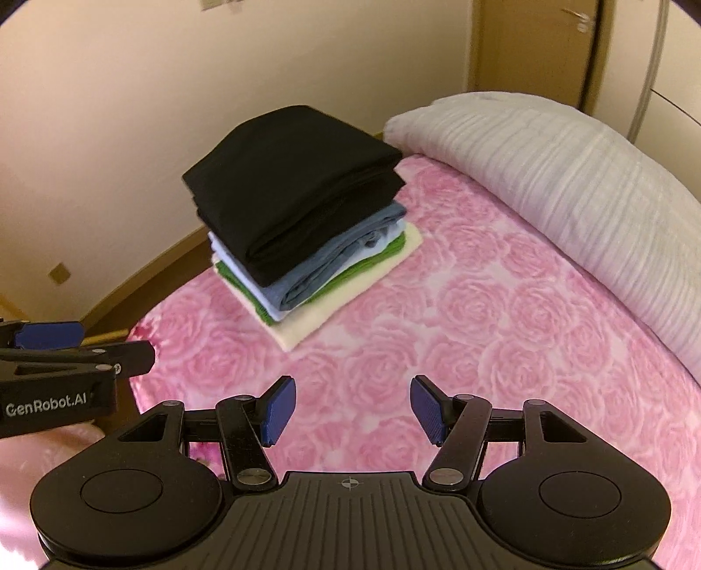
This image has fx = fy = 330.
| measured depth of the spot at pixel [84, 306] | 115.8 centimetres. |
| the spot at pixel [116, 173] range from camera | 94.1 centimetres. |
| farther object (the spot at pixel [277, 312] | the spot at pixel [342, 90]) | The spot at pixel [342, 90]. |
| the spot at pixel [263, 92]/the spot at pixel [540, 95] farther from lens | The spot at pixel [540, 95]. |
